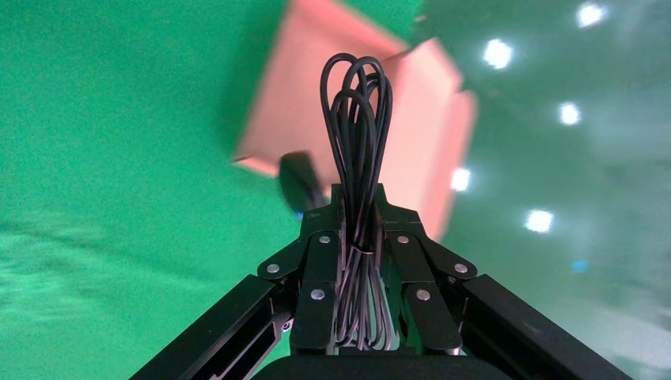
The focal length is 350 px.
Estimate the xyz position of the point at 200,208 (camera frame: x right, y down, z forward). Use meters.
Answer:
(-0.165, 0.018, 0.414)

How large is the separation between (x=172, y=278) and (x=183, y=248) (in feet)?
0.12

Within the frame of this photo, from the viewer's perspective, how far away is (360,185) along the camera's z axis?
0.14 m

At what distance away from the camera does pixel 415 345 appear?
79 mm

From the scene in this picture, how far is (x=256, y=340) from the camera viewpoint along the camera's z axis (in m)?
0.09

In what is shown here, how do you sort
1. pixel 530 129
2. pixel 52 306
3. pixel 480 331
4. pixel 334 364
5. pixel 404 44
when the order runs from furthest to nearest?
pixel 530 129
pixel 404 44
pixel 52 306
pixel 480 331
pixel 334 364

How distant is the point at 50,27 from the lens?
1.092ft

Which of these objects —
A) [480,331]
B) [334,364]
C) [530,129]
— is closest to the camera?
[334,364]

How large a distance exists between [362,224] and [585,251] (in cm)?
97.9

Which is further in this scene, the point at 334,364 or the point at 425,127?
the point at 425,127

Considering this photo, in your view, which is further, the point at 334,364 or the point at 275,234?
the point at 275,234

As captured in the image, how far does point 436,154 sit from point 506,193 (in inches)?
8.74

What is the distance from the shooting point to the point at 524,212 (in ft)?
2.42

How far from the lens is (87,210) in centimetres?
36.0

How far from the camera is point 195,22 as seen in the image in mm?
394

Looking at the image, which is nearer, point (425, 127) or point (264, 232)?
point (264, 232)

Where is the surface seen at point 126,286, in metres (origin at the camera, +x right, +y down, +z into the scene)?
(-0.237, 0.104, 0.384)

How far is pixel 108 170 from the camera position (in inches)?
14.39

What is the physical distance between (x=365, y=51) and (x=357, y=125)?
0.41 metres

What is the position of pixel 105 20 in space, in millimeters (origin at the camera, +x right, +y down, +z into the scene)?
(-240, -179, 353)

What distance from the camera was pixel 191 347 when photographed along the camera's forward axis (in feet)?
0.24

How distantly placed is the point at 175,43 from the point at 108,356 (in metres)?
0.36

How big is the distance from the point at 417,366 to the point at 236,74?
1.388ft
